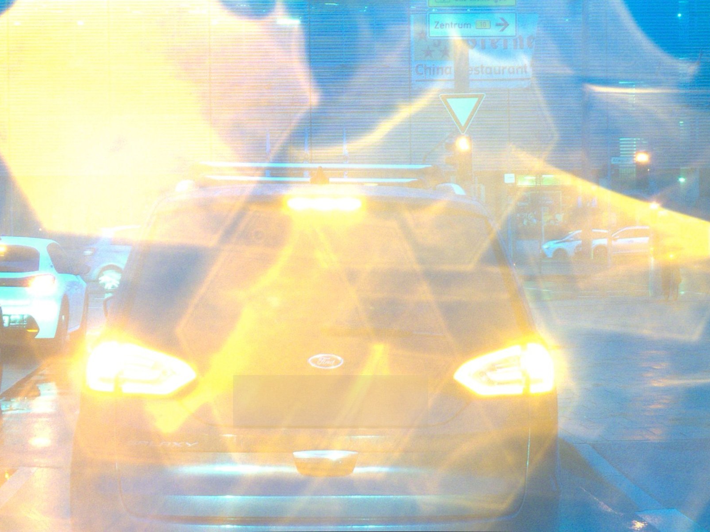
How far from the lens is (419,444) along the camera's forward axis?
5.17 metres

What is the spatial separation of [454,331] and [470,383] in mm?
183

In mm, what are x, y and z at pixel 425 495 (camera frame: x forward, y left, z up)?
(5099, -238, -766)

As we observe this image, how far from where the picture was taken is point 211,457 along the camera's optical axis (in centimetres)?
509

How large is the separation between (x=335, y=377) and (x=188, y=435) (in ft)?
1.73

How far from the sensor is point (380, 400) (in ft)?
16.9

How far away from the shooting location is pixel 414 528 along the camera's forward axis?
509 cm

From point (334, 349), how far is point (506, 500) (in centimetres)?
77

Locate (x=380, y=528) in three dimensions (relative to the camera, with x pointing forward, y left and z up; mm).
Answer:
(5065, -87, -868)

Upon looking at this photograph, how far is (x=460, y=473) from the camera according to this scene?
5086mm

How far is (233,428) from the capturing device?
507 centimetres

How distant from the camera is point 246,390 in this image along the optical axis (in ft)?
16.8

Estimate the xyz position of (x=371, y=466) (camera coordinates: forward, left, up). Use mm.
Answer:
(5101, -56, -667)

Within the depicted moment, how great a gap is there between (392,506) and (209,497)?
61 cm

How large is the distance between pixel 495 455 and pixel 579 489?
1.05ft

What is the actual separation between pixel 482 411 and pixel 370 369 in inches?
16.6

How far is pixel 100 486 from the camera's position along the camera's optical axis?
514cm

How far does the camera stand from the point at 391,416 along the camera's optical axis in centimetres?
509
